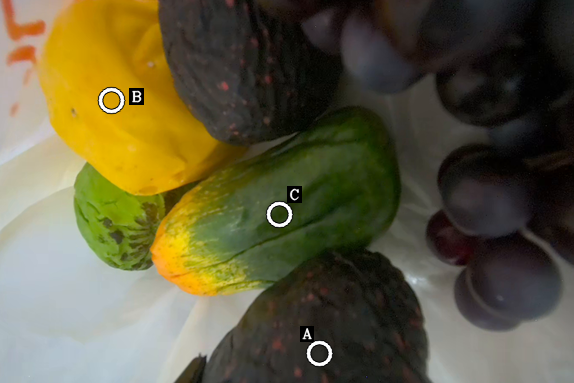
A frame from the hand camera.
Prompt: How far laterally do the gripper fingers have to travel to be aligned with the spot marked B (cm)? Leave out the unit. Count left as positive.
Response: 5.8

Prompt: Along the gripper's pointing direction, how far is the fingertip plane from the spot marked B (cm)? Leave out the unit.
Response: 3.4

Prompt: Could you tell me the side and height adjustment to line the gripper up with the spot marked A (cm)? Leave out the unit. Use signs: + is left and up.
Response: [-0.5, 3.3]

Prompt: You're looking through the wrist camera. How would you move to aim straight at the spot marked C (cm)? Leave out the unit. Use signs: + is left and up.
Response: [0.5, 4.6]

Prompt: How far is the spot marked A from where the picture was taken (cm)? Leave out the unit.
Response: 6.3

